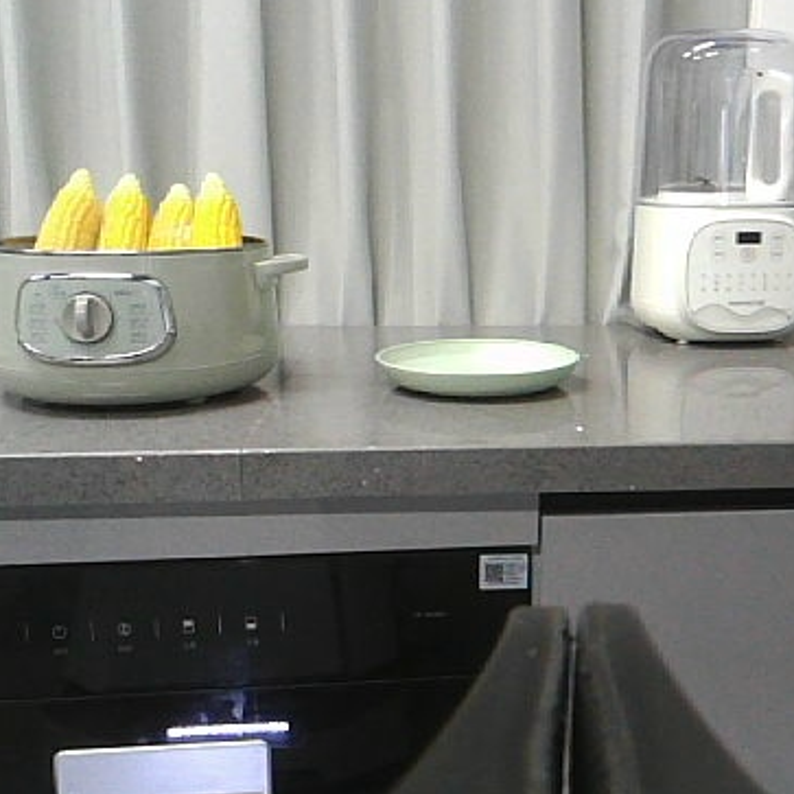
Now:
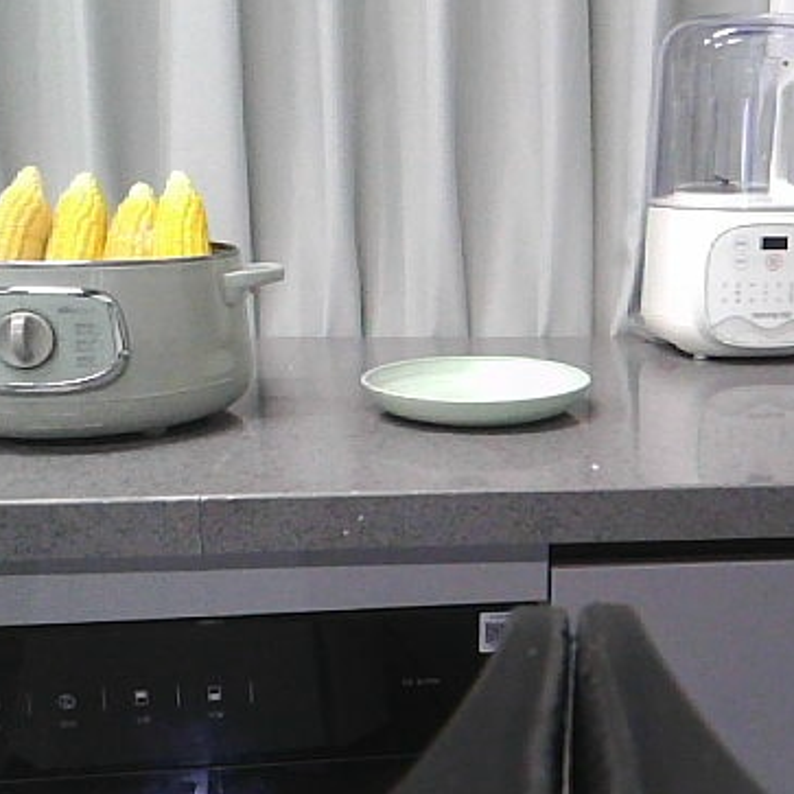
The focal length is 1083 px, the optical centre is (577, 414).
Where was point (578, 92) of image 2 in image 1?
[572, 100]
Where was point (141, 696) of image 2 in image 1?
[188, 625]
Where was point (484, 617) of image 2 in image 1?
[483, 559]
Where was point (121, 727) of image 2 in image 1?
[171, 652]
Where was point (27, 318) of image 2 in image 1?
[89, 299]
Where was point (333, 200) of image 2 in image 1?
[348, 198]
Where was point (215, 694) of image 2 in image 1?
[251, 624]
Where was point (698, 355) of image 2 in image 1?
[681, 340]
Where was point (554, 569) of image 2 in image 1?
[544, 517]
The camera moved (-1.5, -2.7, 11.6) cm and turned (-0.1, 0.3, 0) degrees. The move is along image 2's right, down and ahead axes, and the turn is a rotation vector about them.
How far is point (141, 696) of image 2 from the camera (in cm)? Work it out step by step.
Match in image 1: (188, 625)
Lens distortion: small
Corrected for the turn = (188, 625) rotated by (0.1, -0.3, 0) degrees = (182, 623)
Parallax in y = 623 - 696 = -73 px
Pixels from centre = 623 - 414 = 209 px
Depth = (focal length * move down - pixels from centre * move ahead) / parallax = (1083 * (-2.7) - 209 * 11.6) / (-73) = (-2924.1 - 2424.4) / (-73) = -5348.5 / (-73) = 73.3 cm
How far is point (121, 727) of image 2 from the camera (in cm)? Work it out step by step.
Match in image 1: (171, 652)
Lens distortion: small
Corrected for the turn = (171, 652) rotated by (0.1, -0.3, 0) degrees = (165, 650)
Parallax in y = 650 - 727 = -77 px
Pixels from centre = 650 - 414 = 236 px
Depth = (focal length * move down - pixels from centre * move ahead) / parallax = (1083 * (-2.7) - 236 * 11.6) / (-77) = (-2924.1 - 2737.6) / (-77) = -5661.7 / (-77) = 73.5 cm
